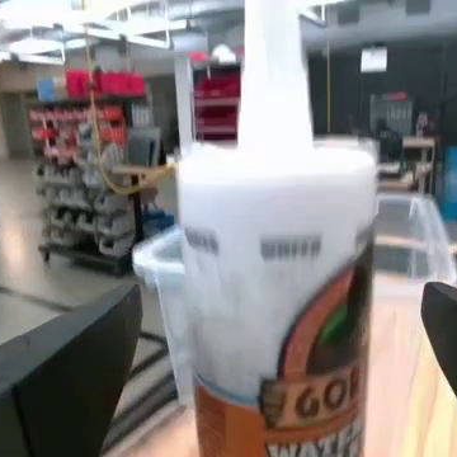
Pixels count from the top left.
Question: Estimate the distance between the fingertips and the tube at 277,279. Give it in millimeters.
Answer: Right now, the tube at 277,279 is 27 mm from the gripper tips.

